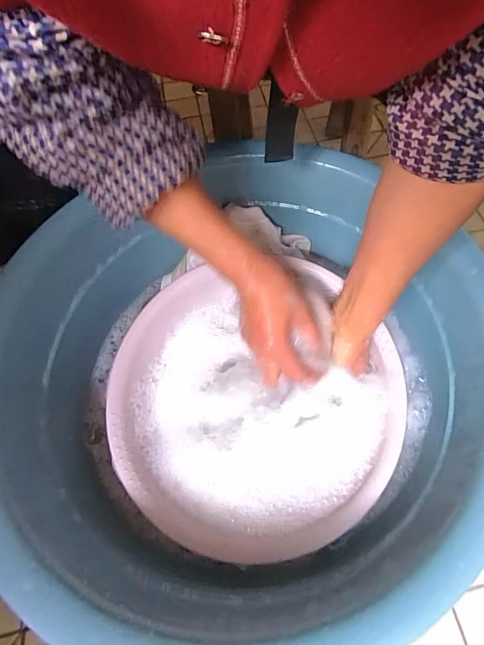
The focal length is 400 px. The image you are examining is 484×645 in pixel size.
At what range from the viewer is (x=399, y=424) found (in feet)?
1.29

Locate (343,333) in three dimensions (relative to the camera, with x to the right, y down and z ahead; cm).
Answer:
(10.5, 0.8, 40.3)

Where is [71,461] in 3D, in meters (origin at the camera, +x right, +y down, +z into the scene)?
(-0.165, 0.132, 0.431)

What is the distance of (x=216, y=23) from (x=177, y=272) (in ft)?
1.26

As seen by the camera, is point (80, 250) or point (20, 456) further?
point (80, 250)

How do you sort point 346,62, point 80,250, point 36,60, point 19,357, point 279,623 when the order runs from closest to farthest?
point 346,62 < point 36,60 < point 279,623 < point 19,357 < point 80,250

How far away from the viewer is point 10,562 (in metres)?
0.31

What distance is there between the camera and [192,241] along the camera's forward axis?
0.35 metres

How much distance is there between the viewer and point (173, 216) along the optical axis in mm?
340

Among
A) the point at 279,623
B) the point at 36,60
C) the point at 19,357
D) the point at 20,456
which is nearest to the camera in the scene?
the point at 36,60

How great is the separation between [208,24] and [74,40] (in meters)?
0.09

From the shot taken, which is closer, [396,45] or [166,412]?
[396,45]

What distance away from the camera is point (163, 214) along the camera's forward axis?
0.34 meters

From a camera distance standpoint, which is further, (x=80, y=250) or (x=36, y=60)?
(x=80, y=250)

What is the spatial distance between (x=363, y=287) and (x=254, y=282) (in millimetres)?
103

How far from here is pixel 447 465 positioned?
1.150ft

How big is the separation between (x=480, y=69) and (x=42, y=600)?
40.6cm

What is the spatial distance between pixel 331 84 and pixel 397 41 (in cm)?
6.1

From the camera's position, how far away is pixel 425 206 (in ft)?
0.93

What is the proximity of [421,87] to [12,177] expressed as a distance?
435 millimetres

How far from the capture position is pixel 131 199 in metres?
0.31

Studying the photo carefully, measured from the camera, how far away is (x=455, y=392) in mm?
385

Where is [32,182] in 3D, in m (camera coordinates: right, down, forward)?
(-0.241, -0.167, 0.474)
